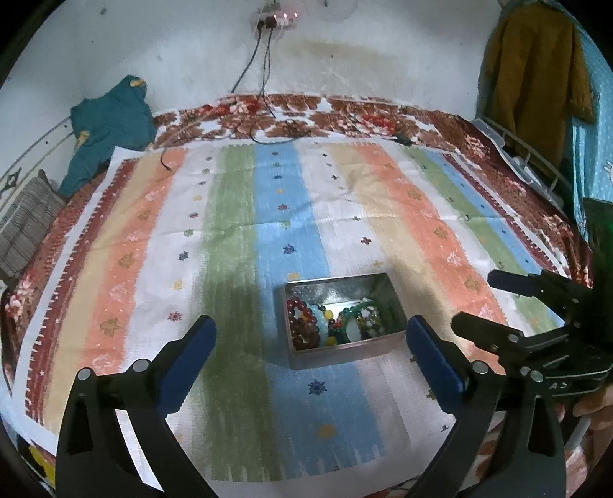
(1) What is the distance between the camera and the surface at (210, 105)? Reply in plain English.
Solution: Its depth is about 31 inches.
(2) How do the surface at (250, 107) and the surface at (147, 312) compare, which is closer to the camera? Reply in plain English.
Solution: The surface at (147, 312), it seems.
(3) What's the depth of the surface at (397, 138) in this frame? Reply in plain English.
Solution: I'd say 31 inches.
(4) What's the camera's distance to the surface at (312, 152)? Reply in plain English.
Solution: 25 inches from the camera.
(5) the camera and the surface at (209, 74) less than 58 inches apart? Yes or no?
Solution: yes
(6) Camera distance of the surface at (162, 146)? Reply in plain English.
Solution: 25 inches, roughly.
